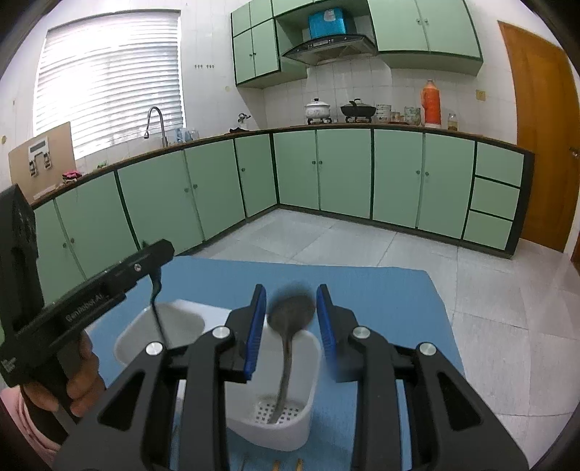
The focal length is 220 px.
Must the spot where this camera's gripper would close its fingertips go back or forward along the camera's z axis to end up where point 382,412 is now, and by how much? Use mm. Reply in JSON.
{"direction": "back", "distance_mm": 88}

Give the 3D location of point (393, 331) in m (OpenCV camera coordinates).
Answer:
(0.131, 0.121, 0.248)

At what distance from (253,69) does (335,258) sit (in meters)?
1.932

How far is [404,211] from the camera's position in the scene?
1.426 m

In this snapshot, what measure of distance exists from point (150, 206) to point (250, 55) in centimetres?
175.1

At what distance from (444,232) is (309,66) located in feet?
6.523

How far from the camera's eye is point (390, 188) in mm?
1425

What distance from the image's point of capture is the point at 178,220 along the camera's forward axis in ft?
4.401

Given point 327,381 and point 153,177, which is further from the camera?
point 153,177

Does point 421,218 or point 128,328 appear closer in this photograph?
point 128,328

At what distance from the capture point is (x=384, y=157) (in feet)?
4.427

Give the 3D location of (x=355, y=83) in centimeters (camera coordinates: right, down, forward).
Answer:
(58.9, -141.8, 162.9)

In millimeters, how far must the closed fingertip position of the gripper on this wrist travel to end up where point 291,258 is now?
1229

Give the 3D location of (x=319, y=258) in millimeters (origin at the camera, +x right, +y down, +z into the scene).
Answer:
(168, 126, 1327)

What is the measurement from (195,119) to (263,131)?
0.671 m

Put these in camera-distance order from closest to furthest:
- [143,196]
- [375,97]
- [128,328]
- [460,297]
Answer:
1. [128,328]
2. [460,297]
3. [143,196]
4. [375,97]

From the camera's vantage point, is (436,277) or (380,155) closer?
(436,277)

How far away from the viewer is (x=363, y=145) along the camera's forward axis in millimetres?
1406

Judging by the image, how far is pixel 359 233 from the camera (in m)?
1.565

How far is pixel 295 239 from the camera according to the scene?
62.17 inches

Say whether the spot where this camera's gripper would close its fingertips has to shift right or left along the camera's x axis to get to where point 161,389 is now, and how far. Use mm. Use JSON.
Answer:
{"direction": "left", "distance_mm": 42}

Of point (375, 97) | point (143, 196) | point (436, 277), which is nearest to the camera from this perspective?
point (436, 277)

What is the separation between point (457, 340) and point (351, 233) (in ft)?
3.436

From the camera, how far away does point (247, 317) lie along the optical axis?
0.090 m

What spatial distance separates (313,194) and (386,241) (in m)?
0.747

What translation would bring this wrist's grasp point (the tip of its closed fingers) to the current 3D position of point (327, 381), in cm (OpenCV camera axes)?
(3.7, 11.8, 7.1)

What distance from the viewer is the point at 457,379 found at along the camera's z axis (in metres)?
0.045
